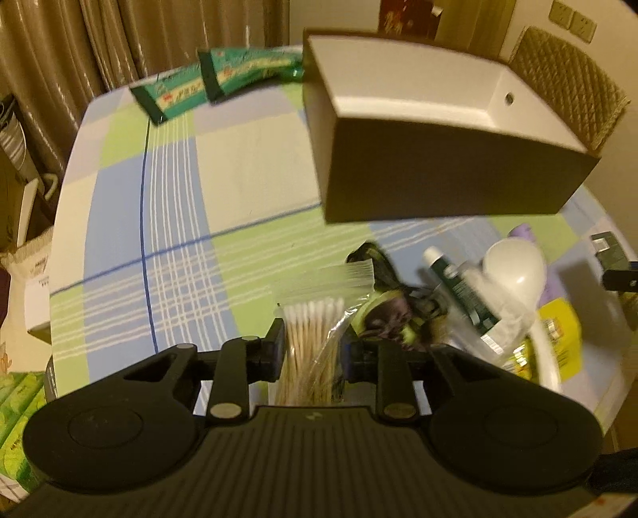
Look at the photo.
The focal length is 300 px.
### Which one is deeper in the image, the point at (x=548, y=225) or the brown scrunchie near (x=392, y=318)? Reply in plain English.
Checking the brown scrunchie near (x=392, y=318) against the point at (x=548, y=225), the farther from the camera turns out to be the point at (x=548, y=225).

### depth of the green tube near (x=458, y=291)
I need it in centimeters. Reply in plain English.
From the lens, the green tube near (x=458, y=291) is about 20.3 centimeters away.

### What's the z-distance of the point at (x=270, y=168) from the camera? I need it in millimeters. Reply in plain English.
The point at (x=270, y=168) lies at roughly 322 millimeters from the camera.

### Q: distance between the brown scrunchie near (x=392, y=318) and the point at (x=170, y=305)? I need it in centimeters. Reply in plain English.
As the crow flies, the brown scrunchie near (x=392, y=318) to the point at (x=170, y=305) is 18.1 centimeters.

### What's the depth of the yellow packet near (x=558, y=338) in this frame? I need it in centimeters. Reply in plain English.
The estimated depth of the yellow packet near (x=558, y=338) from the camera is 19.3 centimeters.

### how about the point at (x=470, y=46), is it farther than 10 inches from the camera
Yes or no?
Yes.

